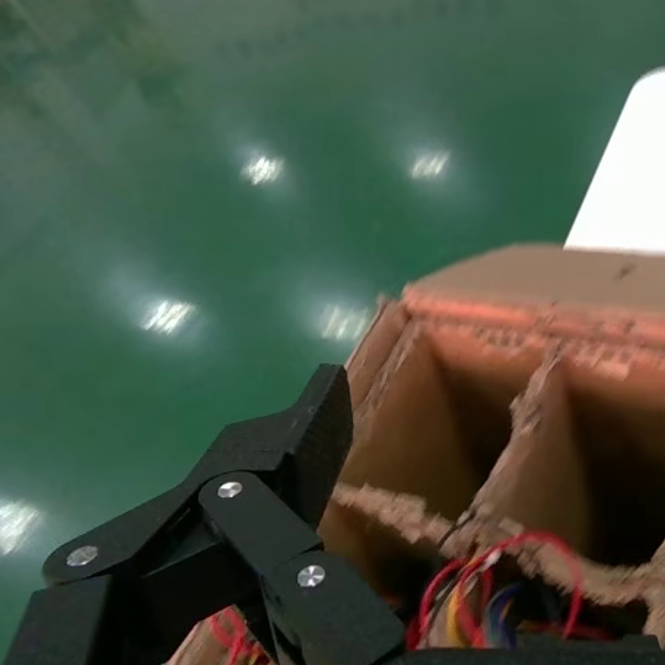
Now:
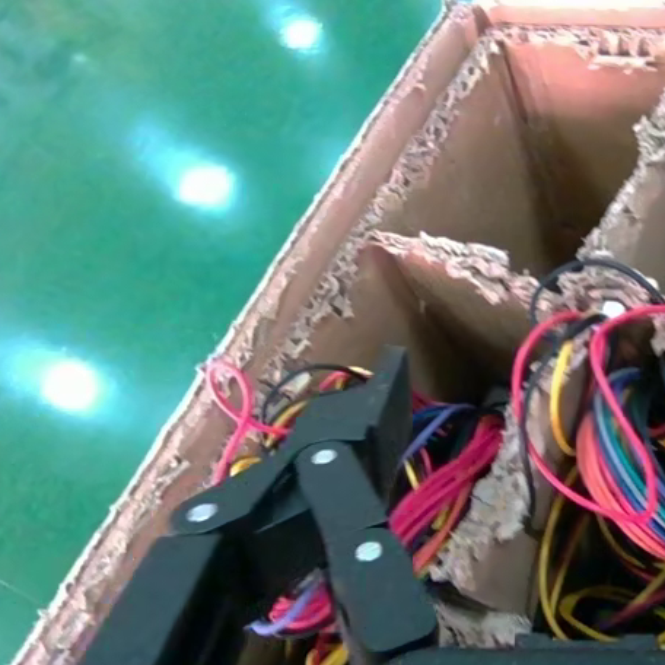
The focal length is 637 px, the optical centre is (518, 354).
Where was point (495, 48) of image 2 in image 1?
[416, 335]
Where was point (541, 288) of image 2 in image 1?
[445, 532]
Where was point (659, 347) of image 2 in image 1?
[526, 573]
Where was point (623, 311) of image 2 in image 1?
[499, 550]
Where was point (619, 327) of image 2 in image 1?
[495, 563]
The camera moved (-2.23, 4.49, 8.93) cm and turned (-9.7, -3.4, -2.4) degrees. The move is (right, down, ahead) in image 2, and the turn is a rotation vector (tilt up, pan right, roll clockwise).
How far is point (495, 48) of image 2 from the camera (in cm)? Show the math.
Match in image 1: (416, 335)
Lens distortion: small
Without the rotation = (416, 335) rotated by (9.7, 3.4, 2.4) degrees = (456, 222)
Shift in y = 222 − 48 = 174 px
Pixels from centre = 222 − 354 = -132 px
Depth = (focal length × move down − pixels from centre × move ahead) / shift = (637 × 4.49 − (-132) × 8.93) / 174 = (2860.13 − (-1178.76)) / 174 = 4038.89 / 174 = 23.2 cm
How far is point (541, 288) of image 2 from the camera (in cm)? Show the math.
Match in image 1: (445, 532)
Lens distortion: small
Without the rotation = (445, 532) rotated by (9.7, 3.4, 2.4) degrees = (480, 417)
Shift in y = 417 − 288 = 129 px
Pixels from centre = 417 − 354 = 63 px
Depth = (focal length × move down − pixels from centre × move ahead) / shift = (637 × 4.49 − 63 × 8.93) / 129 = (2860.13 − 562.59) / 129 = 2297.54 / 129 = 17.8 cm
